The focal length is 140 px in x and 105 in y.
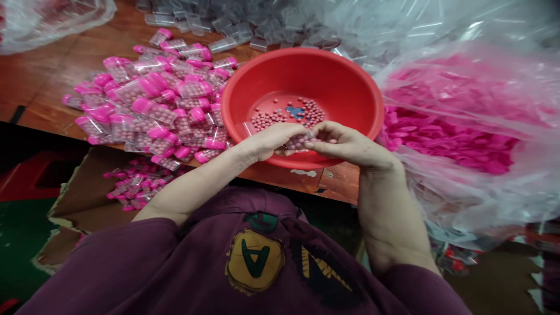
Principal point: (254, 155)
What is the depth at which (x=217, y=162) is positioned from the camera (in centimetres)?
22.6

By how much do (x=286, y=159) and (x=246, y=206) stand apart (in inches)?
7.74

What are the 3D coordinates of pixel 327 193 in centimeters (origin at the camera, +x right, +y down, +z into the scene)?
(20.1, 13.9, 38.0)

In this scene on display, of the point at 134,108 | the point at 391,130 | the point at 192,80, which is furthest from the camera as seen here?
the point at 391,130

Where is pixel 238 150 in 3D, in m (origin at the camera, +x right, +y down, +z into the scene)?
(-0.024, -0.009, 0.210)

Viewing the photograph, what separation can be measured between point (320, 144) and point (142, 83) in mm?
346

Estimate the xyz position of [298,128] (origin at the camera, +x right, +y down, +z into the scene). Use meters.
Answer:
(0.068, -0.056, 0.215)

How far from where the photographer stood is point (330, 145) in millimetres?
220

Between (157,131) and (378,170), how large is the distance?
1.354ft

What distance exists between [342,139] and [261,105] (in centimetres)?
25.4

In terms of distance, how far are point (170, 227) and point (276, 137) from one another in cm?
23.6

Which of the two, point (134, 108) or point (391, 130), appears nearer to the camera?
point (134, 108)

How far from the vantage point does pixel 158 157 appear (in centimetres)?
34.7

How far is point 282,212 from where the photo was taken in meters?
0.350

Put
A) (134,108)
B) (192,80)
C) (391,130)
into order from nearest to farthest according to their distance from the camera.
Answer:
(134,108) → (192,80) → (391,130)

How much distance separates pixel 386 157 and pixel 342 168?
20.2 centimetres

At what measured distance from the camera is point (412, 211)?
0.722ft

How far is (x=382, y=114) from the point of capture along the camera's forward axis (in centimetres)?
29.0

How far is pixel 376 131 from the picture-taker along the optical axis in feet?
0.933

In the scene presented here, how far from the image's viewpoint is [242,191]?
414mm

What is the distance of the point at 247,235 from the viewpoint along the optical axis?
211 mm
